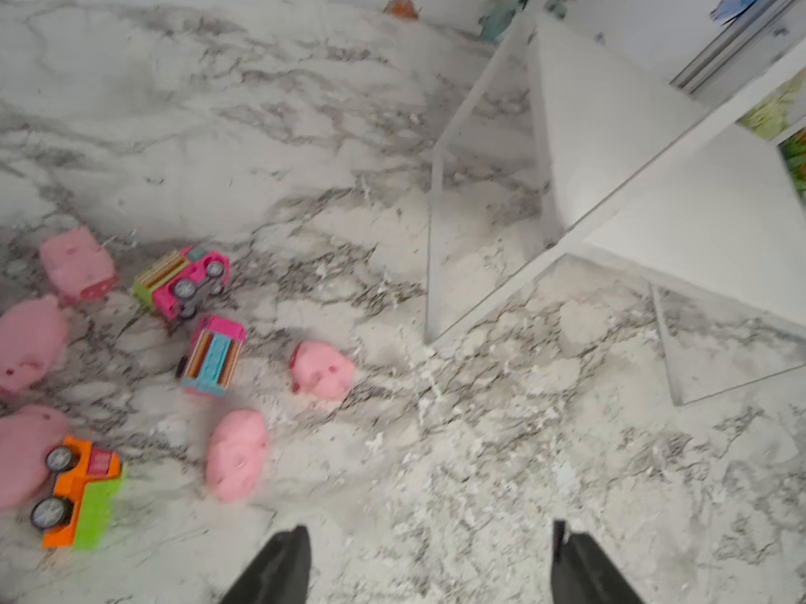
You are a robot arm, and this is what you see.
Query: is the small pink pig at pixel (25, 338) on the left or right of the robot's hand in this shot?
Result: left
Query: Horizontally in the image, which side of the marble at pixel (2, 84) is the gripper on?
Result: right
Query: Considering only the image's vertical axis, to reach the marble, which way does the small pink pig need to move?
Result: up
